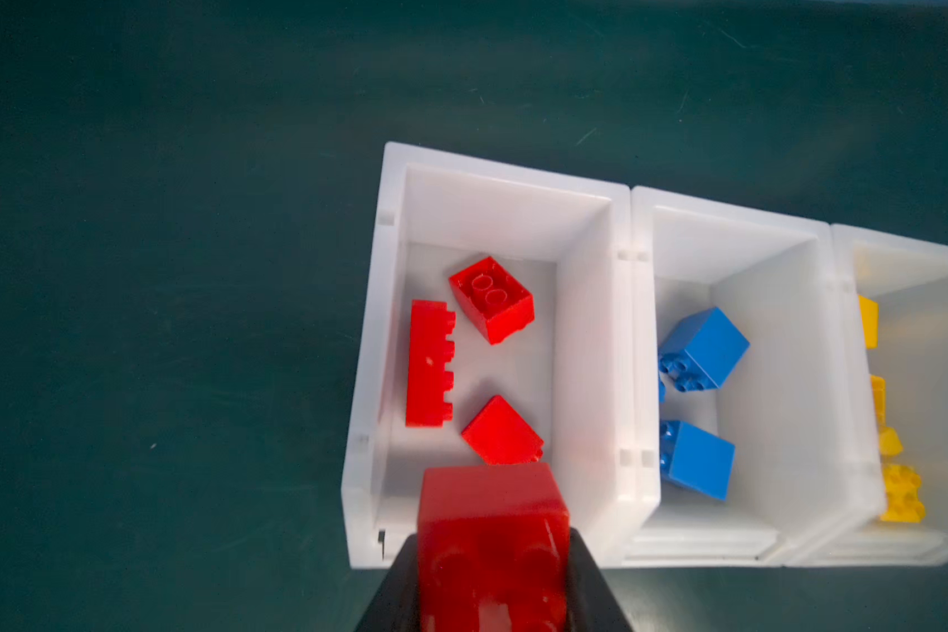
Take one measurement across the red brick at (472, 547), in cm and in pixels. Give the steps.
Real size ≈ 2.9 cm
Edge pixels: (418, 547), (568, 547)
Size in pixels = 568 - 418 = 150 px
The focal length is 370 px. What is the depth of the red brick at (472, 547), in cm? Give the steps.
Depth = focal length * real size / size in pixels = 370 * 2.9 / 150 = 7.2 cm
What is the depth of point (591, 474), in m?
0.181
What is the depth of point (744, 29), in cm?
33.2
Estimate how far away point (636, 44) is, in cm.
30.5
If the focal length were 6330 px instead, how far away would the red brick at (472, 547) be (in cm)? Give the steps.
Depth = focal length * real size / size in pixels = 6330 * 2.9 / 150 = 122.4 cm
